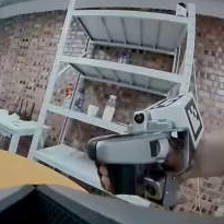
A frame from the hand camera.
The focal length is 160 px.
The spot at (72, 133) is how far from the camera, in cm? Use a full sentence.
In camera coordinates, the spot at (72, 133) has a depth of 147 cm.
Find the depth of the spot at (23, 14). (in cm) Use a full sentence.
The estimated depth of the spot at (23, 14) from the camera is 184 cm.
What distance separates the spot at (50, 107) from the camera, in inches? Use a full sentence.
The estimated depth of the spot at (50, 107) from the camera is 38 in.
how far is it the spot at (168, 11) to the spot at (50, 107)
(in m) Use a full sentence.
distance from the spot at (168, 11) to the spot at (50, 107) is roughly 1.40 m
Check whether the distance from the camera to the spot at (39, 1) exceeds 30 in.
yes
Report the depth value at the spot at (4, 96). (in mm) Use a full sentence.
In this image, the depth of the spot at (4, 96) is roughly 1751 mm.
